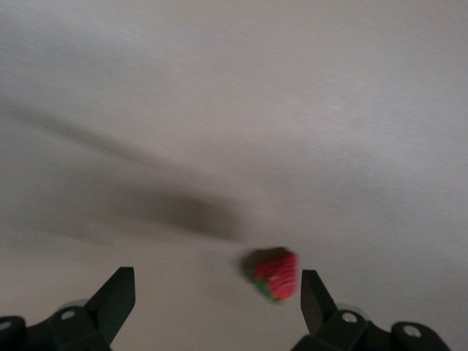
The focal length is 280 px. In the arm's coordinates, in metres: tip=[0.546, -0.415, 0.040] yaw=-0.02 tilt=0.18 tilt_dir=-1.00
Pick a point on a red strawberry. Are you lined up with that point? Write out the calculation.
Red strawberry: at (275, 278)
Going straight down, the gripper lands at: (215, 250)
Gap right in the picture ≈ 0.041 m
Gap up in the picture ≈ -0.020 m
Picture right, in the arm's axes = (cos(yaw), sin(yaw)) = (cos(-0.02), sin(-0.02)) = (1.000, -0.020)
Picture up, in the arm's axes = (-sin(yaw), cos(yaw)) = (0.020, 1.000)
Move = gap right · picture right + gap up · picture up = 0.041 · (1.000, -0.020) + (-0.020) · (0.020, 1.000) = (0.041, -0.021) m
Goal = tip + move = (0.546, -0.415) + (0.041, -0.021) = (0.587, -0.436) m
Length of the move = √(0.041² + (-0.021)²) = 0.046 m
Lined up (within 0.02 m)? 0.046 ≥ 0.02, so no
